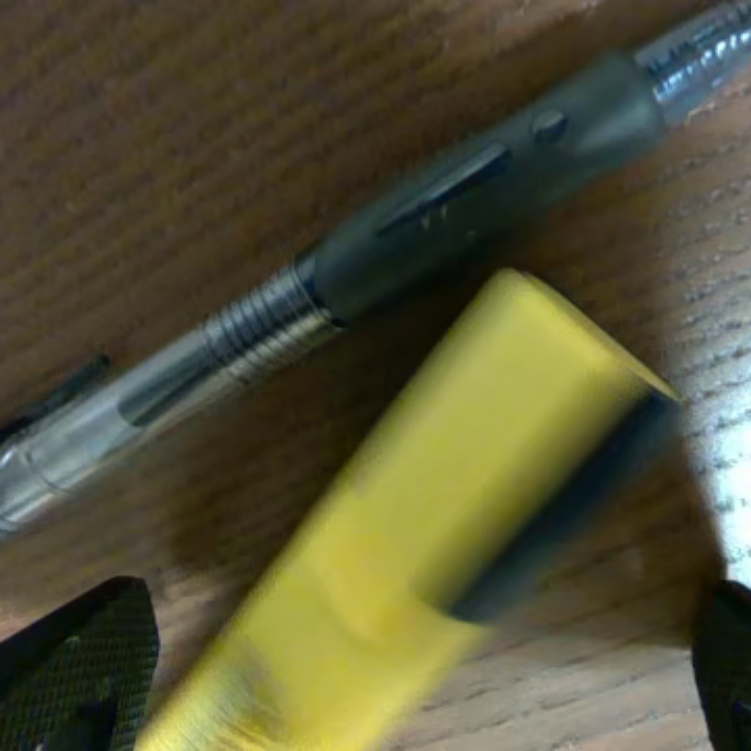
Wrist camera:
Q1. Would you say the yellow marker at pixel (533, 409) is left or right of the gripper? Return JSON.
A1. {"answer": "right"}

